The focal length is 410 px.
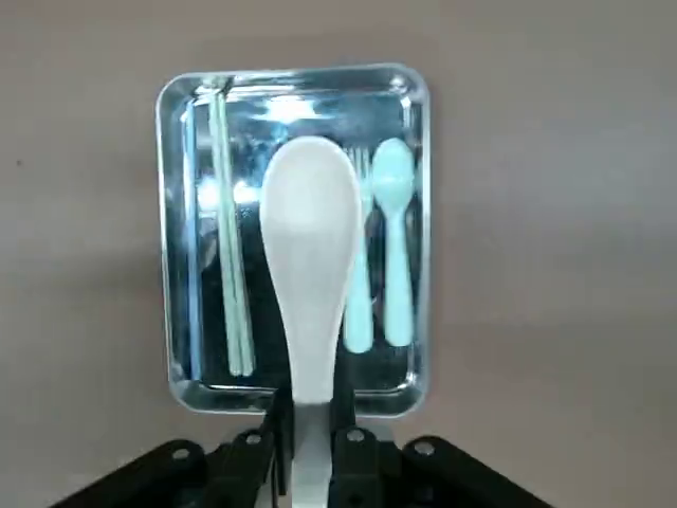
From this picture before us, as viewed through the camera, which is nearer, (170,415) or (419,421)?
(419,421)

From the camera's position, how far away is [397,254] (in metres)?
0.315

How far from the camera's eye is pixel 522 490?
86 millimetres

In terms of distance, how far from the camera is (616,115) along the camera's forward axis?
30.0cm

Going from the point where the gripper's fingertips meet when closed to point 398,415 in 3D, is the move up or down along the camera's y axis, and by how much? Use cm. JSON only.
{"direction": "down", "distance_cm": 7.1}

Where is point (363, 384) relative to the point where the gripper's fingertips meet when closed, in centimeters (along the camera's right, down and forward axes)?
(2.8, 5.1, 17.9)

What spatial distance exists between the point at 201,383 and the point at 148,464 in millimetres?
268

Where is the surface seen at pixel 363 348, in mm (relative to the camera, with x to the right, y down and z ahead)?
(19, 74, 327)

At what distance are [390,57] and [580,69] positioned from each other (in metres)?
0.140

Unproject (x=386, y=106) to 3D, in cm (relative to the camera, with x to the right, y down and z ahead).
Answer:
(3.6, -11.5, 31.5)

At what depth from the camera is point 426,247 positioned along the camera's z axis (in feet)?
1.018

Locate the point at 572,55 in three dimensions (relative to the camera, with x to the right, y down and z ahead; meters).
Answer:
(0.172, -0.148, 0.300)

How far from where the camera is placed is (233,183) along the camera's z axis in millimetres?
333

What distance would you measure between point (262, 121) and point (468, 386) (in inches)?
10.59

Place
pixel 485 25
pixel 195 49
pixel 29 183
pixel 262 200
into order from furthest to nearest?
pixel 29 183 → pixel 195 49 → pixel 485 25 → pixel 262 200

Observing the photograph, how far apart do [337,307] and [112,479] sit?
0.264ft

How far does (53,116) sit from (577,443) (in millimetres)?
509

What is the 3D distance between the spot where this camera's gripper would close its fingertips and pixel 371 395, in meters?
0.192

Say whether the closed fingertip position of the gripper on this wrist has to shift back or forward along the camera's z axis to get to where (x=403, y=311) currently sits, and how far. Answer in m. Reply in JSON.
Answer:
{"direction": "forward", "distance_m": 0.163}

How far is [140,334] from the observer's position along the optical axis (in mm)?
354

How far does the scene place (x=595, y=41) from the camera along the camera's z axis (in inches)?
11.71

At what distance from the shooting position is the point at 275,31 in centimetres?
32.0

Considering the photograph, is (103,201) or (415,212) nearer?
(415,212)

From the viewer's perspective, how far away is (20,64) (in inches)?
13.55

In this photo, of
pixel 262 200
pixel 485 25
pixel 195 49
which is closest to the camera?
pixel 262 200

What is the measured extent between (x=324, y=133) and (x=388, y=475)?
27.0 cm
